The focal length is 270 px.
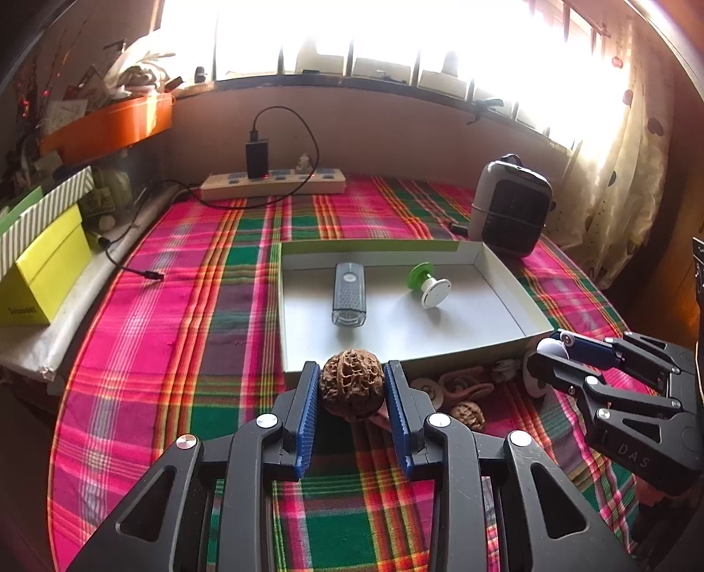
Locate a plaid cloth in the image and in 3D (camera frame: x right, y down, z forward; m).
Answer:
[198,352], at (-0.122, 0.043, 0.190)

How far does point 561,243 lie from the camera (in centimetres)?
64.0

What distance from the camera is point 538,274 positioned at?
13.02 inches

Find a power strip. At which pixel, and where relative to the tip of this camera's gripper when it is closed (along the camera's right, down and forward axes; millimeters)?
[273, 183], offset (-127, -225, 274)

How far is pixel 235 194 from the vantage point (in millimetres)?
399

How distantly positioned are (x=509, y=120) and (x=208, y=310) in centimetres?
72.2

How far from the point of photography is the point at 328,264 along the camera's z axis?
0.909ft

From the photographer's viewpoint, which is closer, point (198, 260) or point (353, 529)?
point (353, 529)

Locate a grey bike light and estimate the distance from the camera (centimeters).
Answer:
[349,294], 22.4 centimeters

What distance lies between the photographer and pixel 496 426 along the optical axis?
16.9 cm

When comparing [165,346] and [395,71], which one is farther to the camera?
[395,71]

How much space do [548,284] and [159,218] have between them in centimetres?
61.4

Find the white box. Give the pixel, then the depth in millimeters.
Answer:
[418,334], 228 millimeters

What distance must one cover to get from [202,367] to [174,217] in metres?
0.299

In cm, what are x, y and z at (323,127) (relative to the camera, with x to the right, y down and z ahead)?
(-5.5, -34.2, 46.2)

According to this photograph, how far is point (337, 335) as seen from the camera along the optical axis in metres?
0.218

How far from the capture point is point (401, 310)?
0.810 feet

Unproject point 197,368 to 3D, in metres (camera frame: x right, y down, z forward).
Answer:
(-0.118, 0.054, 0.179)

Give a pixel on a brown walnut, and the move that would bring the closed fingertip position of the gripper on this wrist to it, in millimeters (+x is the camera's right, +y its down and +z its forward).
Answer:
[351,382], offset (0, -3, -30)

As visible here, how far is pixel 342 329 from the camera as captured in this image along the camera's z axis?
22.3cm

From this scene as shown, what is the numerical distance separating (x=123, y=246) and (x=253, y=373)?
316 mm

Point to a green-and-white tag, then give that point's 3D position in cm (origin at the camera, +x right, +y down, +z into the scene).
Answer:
(428,284), at (7.1, -1.3, 24.4)

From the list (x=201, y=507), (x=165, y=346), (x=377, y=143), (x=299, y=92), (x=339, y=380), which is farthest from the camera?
(x=377, y=143)
